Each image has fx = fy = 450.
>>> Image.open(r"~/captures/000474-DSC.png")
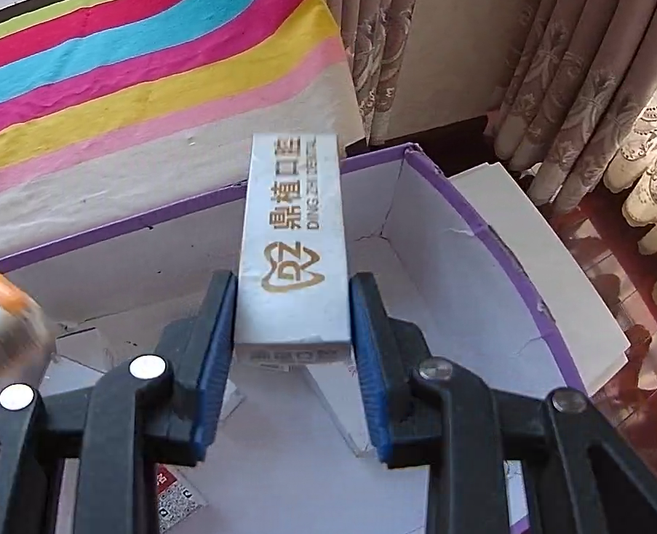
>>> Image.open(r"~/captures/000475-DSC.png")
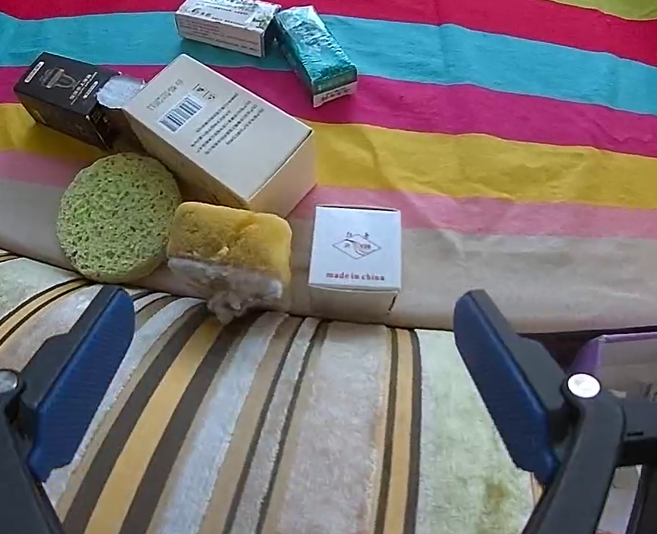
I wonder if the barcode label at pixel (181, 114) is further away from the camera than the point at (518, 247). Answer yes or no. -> No
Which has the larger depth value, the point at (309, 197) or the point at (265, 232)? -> Probably the point at (309, 197).
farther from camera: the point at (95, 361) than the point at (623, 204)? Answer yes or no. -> No
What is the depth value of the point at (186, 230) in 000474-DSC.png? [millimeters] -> 274 mm or so.
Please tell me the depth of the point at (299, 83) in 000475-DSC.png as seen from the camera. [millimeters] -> I'd estimate 278 mm.
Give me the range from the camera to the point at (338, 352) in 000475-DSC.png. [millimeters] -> Roughly 186 mm from the viewpoint.
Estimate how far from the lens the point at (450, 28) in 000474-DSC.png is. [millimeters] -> Depth: 744 mm.
